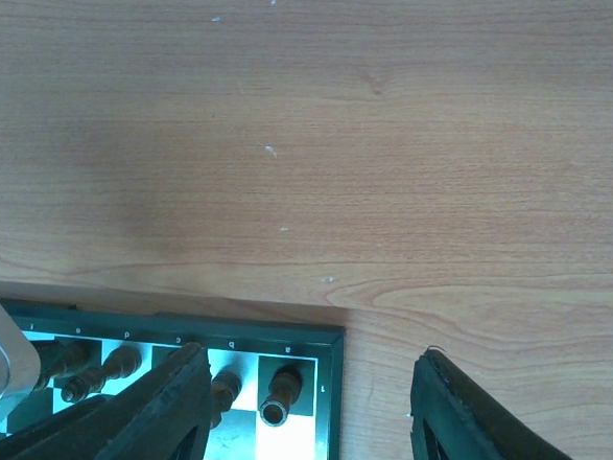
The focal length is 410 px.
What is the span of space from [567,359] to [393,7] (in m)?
0.213

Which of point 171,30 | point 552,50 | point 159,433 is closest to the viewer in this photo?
point 159,433

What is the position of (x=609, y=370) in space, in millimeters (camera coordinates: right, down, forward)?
(160, 74, 213)

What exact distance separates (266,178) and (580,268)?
17.7 centimetres

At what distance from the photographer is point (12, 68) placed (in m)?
0.262

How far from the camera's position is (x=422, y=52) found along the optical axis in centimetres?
22.2

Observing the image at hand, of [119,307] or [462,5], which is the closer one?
[462,5]

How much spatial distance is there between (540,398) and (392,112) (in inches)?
6.91

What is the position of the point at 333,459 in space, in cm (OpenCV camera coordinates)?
(1.5, 12.6, 22.4)

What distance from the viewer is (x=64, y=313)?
0.245m

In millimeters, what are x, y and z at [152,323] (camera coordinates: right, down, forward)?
(-88, 54, 236)

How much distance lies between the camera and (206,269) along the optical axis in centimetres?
24.6

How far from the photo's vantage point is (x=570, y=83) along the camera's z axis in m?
0.211

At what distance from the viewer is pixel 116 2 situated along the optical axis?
249 millimetres

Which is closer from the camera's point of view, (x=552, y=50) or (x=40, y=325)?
(x=552, y=50)

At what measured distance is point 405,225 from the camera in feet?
0.744

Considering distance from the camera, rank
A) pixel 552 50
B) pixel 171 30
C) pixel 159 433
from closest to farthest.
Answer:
pixel 159 433 → pixel 552 50 → pixel 171 30

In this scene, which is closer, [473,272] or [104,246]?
[473,272]

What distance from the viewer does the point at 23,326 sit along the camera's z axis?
24.8cm

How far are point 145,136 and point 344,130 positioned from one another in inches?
4.75

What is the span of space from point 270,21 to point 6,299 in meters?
0.240

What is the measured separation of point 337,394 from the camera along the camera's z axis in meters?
0.222

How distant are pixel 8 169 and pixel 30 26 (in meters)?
0.092
